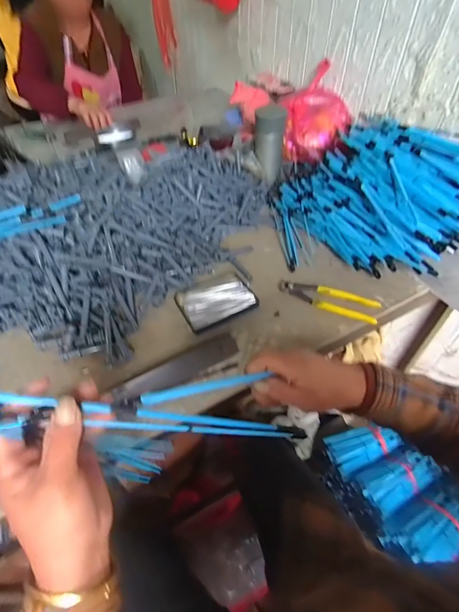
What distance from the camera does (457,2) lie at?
55.7 cm

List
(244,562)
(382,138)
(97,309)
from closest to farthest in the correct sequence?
(97,309) → (382,138) → (244,562)

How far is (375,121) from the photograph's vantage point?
0.687 metres

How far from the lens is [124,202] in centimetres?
66.6

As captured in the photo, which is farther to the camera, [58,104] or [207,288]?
[58,104]

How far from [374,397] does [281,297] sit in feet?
0.924

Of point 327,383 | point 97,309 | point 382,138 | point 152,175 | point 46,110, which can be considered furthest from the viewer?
point 46,110

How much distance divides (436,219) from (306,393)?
0.456 meters

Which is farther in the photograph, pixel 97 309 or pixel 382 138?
pixel 382 138

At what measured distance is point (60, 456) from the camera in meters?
0.227

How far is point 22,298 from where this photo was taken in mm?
551

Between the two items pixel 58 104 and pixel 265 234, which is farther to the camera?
pixel 58 104

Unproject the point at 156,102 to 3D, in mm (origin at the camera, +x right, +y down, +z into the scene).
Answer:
(-273, -762, 1241)

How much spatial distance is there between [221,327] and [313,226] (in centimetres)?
30.0

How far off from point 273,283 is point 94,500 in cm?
45.6

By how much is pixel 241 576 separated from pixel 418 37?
1.327 m

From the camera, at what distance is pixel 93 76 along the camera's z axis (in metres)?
1.258

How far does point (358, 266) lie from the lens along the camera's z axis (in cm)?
60.6

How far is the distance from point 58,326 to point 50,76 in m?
1.131

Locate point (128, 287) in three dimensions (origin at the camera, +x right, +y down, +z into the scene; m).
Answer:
(-0.180, -0.032, 0.587)

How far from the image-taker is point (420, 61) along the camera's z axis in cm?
64.5

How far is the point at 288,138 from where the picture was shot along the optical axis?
0.866 meters

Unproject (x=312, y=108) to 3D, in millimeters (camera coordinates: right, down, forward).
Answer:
(214, -509, 850)
